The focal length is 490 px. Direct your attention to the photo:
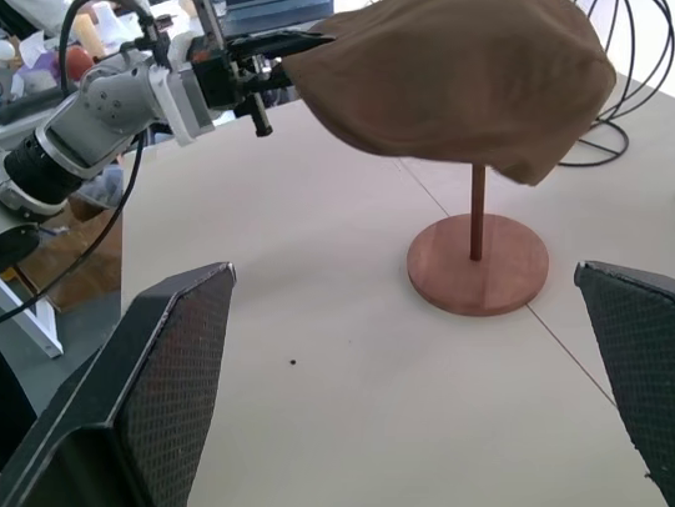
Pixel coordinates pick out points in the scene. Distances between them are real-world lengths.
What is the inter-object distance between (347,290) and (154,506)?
1.444 feet

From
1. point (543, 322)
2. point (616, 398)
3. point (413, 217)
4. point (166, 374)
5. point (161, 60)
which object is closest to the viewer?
point (166, 374)

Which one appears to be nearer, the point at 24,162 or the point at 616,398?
the point at 616,398

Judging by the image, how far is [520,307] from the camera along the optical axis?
45.2cm

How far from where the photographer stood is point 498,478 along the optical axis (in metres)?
0.344

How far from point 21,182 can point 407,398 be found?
1.149 feet

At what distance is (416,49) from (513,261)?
9.66 inches

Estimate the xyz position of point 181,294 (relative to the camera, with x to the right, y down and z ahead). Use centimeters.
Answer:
(-2.4, 0.6, 7.6)

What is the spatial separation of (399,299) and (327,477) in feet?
0.602

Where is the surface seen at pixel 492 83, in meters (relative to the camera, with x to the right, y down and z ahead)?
(0.102, -0.113, 0.324)

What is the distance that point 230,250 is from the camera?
57.9 centimetres

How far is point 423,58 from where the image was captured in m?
0.323

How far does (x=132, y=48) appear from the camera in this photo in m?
0.348

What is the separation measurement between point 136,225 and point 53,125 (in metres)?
0.300

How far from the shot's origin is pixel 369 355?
440 mm

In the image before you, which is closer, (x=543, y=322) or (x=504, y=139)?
(x=504, y=139)

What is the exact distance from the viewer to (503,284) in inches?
18.25

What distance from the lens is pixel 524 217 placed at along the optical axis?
0.542 meters

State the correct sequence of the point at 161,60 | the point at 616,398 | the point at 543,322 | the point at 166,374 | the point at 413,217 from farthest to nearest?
the point at 413,217, the point at 543,322, the point at 161,60, the point at 616,398, the point at 166,374

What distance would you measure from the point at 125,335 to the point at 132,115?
1.087 feet

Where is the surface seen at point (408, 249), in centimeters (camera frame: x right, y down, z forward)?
(7.7, -0.5, 53.4)

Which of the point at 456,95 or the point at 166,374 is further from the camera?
the point at 456,95

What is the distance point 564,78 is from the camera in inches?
12.46
